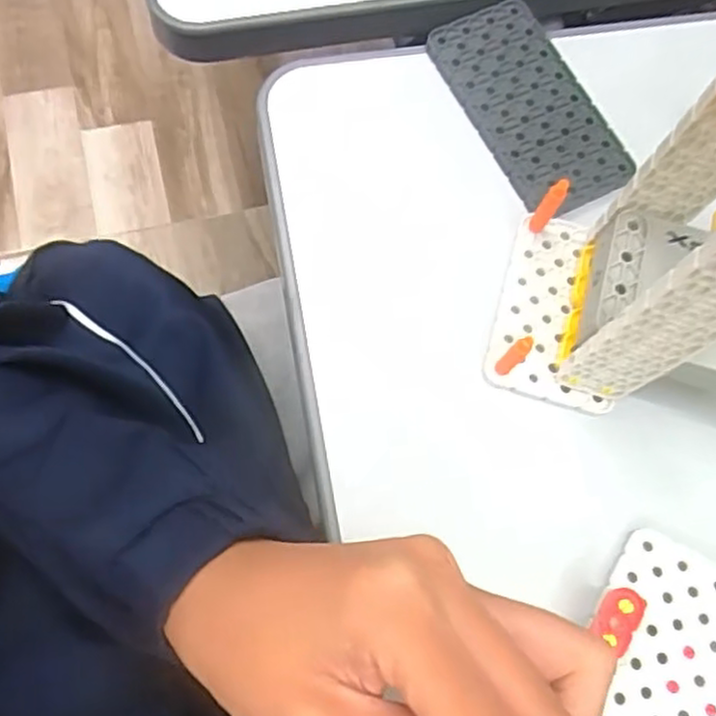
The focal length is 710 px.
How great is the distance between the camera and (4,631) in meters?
0.265

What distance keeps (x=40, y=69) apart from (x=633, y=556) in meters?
1.057

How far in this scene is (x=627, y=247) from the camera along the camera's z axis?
249 millimetres

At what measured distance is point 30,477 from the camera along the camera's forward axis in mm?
242

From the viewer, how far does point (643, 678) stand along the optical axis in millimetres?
241

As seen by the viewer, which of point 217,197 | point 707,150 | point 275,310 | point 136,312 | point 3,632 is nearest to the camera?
point 707,150

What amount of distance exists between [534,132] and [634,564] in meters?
0.177

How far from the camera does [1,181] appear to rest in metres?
0.977

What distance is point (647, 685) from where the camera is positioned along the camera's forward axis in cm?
24.0

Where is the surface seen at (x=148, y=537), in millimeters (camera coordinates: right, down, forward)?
(-65, 56, 217)

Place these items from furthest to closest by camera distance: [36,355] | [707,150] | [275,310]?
[275,310]
[36,355]
[707,150]

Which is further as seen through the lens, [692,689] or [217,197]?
[217,197]

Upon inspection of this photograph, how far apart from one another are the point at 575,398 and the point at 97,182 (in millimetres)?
867

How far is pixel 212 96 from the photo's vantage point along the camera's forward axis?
1.021 metres

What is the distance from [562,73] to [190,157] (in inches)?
29.52

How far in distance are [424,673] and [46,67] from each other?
1.089m

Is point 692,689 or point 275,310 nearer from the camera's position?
point 692,689

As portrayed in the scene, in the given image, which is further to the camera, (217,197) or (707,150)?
(217,197)

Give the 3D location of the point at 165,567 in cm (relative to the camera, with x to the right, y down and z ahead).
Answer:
(-5.9, 6.4, 21.3)

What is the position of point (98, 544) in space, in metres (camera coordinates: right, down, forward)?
(-0.080, 0.058, 0.216)

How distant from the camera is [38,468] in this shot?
0.806ft

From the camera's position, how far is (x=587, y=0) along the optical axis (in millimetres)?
348

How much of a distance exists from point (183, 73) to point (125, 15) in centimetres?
15.1
